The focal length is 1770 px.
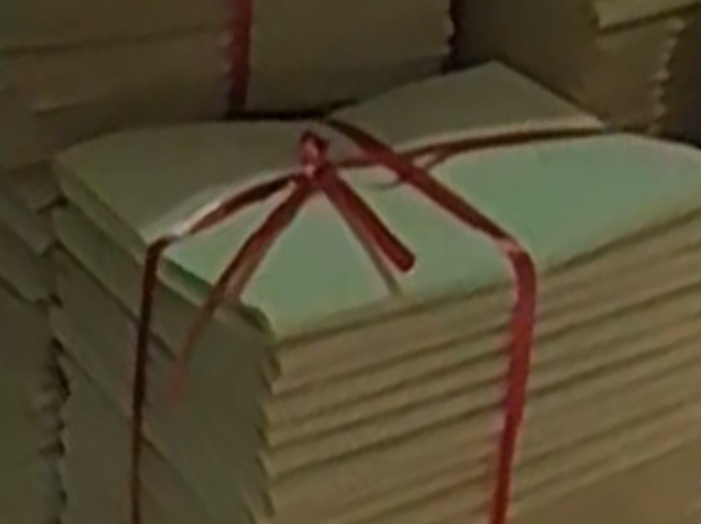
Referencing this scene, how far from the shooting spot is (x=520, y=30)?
0.569m

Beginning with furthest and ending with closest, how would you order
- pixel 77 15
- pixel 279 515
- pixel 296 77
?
pixel 296 77
pixel 77 15
pixel 279 515

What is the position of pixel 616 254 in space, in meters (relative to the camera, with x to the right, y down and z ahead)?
(0.069, -0.002, 0.468)

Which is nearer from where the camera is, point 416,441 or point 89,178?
point 416,441

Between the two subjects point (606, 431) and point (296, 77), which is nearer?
point (606, 431)

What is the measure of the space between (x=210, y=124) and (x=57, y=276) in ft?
0.213

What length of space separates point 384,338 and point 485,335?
3.1 centimetres

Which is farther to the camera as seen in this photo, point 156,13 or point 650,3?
point 650,3

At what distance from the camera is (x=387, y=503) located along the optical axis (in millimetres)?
455

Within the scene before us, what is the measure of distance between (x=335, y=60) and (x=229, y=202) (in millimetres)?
107

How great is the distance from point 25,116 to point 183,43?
0.051 m

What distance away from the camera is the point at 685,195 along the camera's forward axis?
48.4cm

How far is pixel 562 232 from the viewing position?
1.564 feet

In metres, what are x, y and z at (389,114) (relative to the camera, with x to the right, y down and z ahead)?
(0.012, -0.046, 0.558)

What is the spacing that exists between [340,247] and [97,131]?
0.097 m

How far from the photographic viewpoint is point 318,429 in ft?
1.418

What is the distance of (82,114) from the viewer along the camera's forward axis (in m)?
0.510

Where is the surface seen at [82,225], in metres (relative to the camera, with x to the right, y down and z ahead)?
(-0.078, -0.011, 0.514)

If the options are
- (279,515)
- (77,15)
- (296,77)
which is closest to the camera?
(279,515)

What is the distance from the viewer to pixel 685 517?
1.726ft

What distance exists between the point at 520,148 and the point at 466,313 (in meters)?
0.077

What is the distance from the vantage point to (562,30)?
22.02 inches

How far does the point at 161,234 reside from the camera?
0.455m
